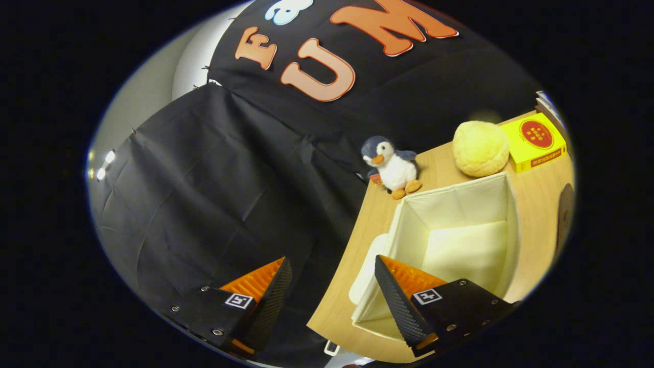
Q1. Please report the distance between the lens and pixel <222, 145>. (in inches) Reply in plain English.
A1. Roughly 28.8 in.

Q2. Please report the distance between the lens and the pale wooden worktop near <337, 301>. (in inches) Reply in plain English.
A2. Roughly 14.7 in.

Q3. Please report the distance between the lens and the cream fabric storage box near <459, 229>. (in inches) Reply in plain English.
A3. Roughly 11.0 in.

